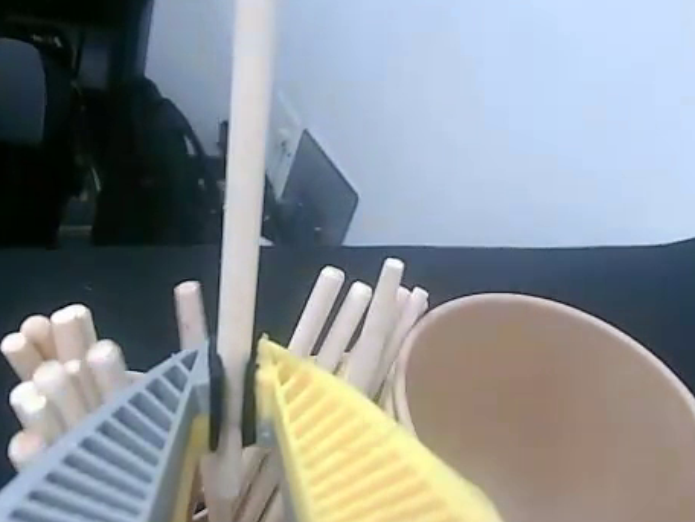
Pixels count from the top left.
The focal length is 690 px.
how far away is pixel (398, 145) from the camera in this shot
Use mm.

1076 millimeters

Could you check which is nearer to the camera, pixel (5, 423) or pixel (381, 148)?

Pixel (5, 423)

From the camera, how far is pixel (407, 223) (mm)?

1073 millimeters

